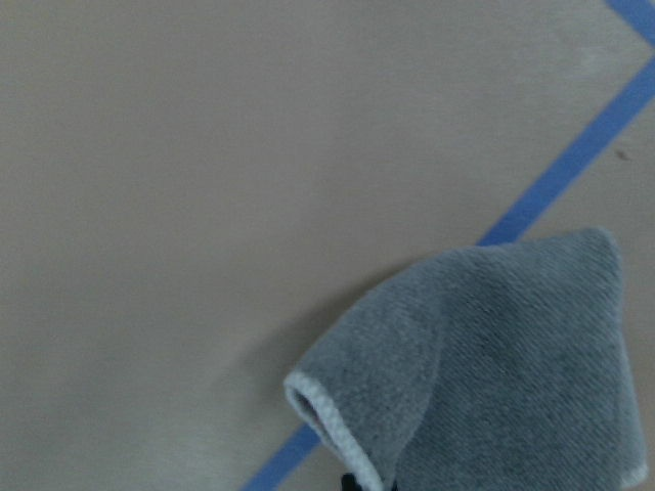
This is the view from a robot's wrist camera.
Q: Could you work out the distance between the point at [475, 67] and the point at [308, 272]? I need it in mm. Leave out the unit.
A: 95
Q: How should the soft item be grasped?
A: Pinch a raised fold or edge gently
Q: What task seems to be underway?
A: Folding or picking up a cloth
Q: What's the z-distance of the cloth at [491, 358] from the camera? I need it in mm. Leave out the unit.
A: 169
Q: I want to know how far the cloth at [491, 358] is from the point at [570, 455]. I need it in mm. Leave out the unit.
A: 44
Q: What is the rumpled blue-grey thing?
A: It is a piece of cloth, possibly a small towel.
